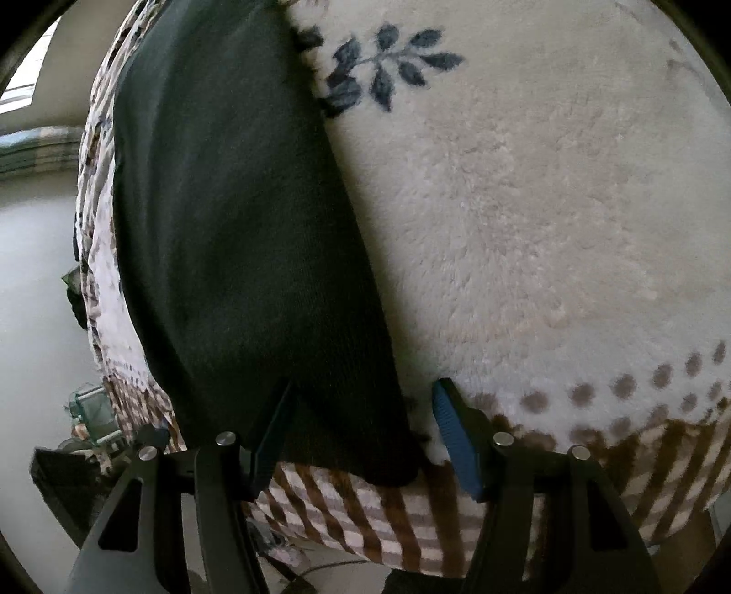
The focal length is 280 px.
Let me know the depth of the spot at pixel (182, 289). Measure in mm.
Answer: 166 mm
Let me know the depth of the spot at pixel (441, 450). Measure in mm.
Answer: 113 mm
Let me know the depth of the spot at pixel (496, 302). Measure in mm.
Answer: 90 mm
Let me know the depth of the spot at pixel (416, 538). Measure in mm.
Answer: 130 mm
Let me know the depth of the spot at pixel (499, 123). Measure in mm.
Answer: 74 mm
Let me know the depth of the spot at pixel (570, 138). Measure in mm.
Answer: 63 mm
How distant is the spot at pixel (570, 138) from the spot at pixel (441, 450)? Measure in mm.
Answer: 137 mm
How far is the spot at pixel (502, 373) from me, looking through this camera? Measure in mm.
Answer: 94 mm
